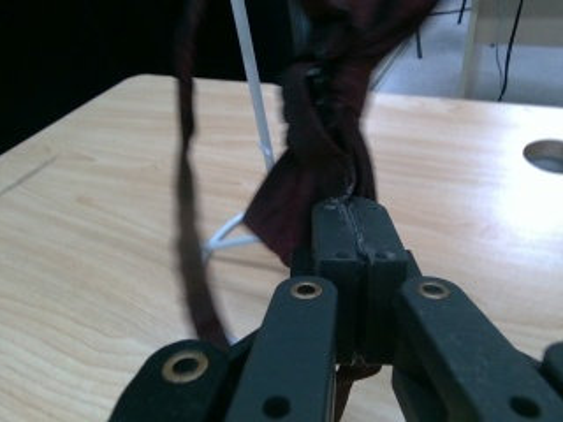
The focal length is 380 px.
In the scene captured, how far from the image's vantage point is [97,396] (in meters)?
0.22

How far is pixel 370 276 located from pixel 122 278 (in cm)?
24.2

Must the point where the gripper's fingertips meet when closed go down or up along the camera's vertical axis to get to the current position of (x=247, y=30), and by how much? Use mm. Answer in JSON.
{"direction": "up", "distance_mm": 86}

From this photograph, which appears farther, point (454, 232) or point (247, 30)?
point (454, 232)

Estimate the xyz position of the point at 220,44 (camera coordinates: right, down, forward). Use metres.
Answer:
(-0.201, -0.559, 1.304)

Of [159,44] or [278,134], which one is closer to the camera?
[278,134]

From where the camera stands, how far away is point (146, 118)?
466 millimetres

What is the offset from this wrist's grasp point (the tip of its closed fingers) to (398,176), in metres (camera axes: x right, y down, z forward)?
(0.078, -0.035, 0.198)

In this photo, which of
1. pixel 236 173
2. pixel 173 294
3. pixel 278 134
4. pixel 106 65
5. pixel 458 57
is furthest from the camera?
pixel 458 57

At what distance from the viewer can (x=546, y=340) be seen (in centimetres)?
19.0

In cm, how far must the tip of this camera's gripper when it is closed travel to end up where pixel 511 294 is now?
16.0

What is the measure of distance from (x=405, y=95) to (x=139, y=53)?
1013 mm

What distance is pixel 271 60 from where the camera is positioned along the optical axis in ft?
4.71

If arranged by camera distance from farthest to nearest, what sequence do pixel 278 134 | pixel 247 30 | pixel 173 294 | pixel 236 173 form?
1. pixel 278 134
2. pixel 236 173
3. pixel 173 294
4. pixel 247 30

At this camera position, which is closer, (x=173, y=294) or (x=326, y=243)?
(x=326, y=243)

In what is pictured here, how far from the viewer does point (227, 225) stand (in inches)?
11.58

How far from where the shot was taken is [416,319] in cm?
6.5

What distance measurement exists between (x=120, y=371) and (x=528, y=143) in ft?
1.15

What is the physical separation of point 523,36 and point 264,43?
2.858ft

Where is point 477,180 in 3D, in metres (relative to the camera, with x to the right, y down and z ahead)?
(0.155, -0.024, 0.289)

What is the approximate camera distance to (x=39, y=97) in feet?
3.29

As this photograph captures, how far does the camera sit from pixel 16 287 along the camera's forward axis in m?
0.29

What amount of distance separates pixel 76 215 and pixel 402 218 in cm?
27.4

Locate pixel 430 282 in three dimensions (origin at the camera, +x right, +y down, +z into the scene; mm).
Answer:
(29, 14, 73)

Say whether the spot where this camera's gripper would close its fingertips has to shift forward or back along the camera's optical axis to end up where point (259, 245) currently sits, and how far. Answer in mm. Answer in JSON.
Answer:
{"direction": "forward", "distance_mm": 168}

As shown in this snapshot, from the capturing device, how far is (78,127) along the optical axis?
18.89 inches

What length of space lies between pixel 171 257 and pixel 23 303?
0.10 m
